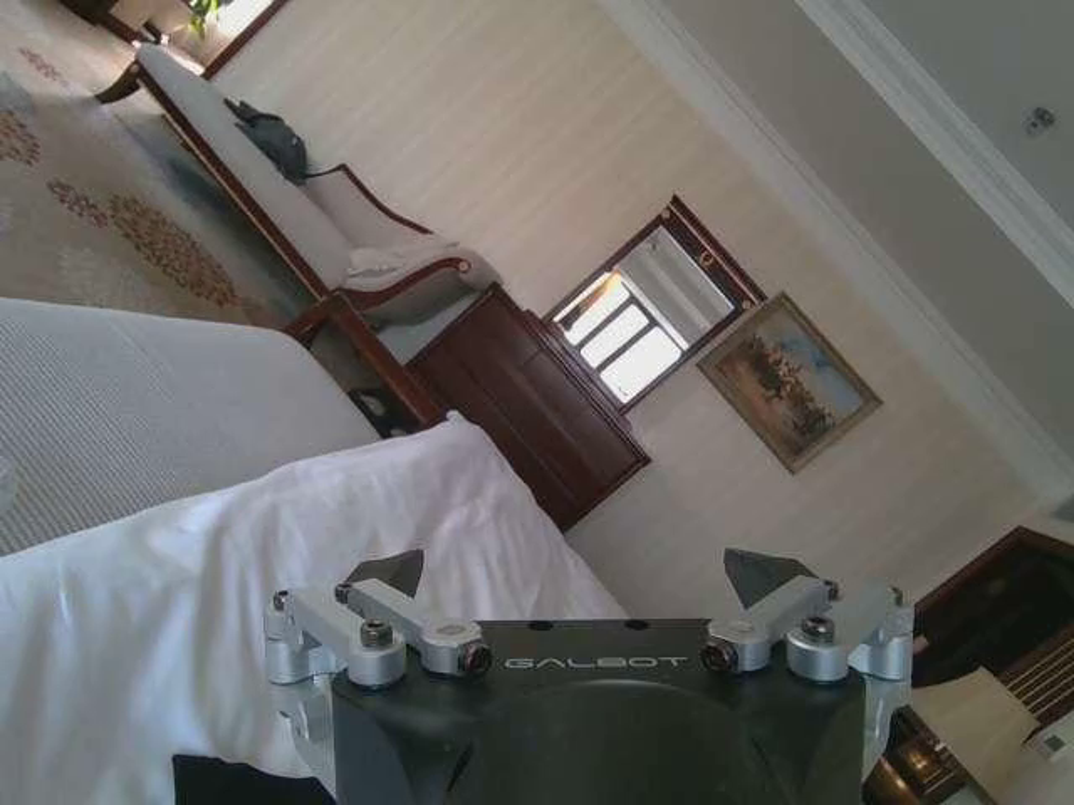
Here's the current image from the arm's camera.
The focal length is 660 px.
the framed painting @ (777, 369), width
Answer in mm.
~816 mm

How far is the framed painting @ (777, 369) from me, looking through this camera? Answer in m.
~3.610 m

